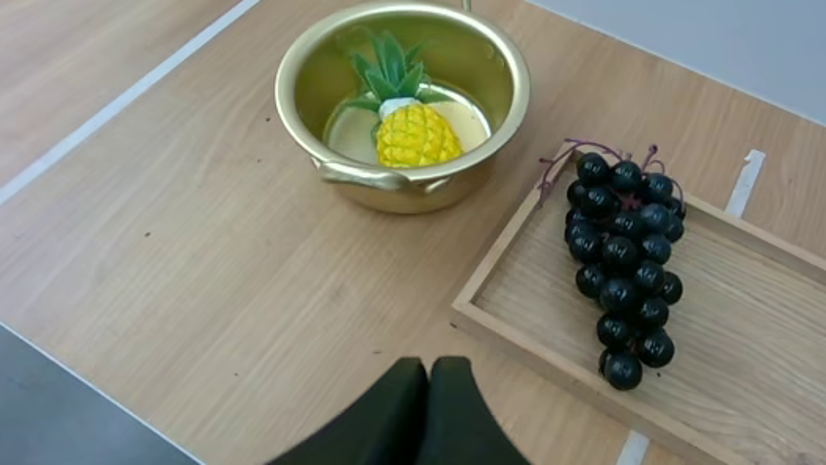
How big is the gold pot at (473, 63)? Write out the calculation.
Real size ≈ 15.9 cm
Edges: (347, 9), (471, 189)
Size in pixels = √((471 − 347)² + (189 − 9)²) = 219 px
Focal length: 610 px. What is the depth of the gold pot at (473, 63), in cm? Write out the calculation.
Distance = focal length × real size ÷ size in pixels = 610 × 15.9 ÷ 219 = 44.3 cm
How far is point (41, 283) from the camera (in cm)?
38.0
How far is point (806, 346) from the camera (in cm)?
38.2
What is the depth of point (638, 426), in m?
0.35
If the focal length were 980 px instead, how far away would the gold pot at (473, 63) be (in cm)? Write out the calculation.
Distance = focal length × real size ÷ size in pixels = 980 × 15.9 ÷ 219 = 71.2 cm
